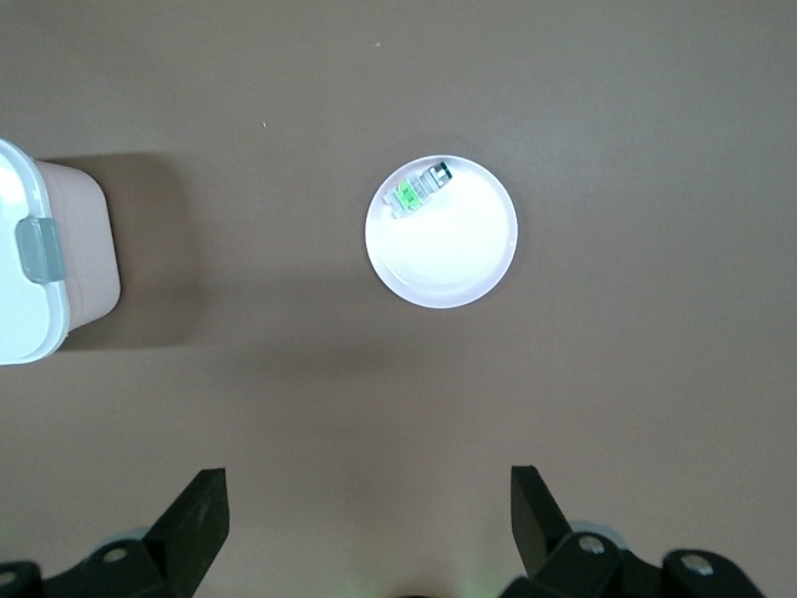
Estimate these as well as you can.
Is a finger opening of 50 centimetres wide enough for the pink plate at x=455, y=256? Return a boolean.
True
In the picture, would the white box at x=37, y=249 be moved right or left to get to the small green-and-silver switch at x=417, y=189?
Right
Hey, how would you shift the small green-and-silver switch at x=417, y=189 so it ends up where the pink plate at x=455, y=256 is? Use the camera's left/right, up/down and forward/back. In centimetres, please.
4.8 centimetres right / 7.4 centimetres down / 3.5 centimetres forward
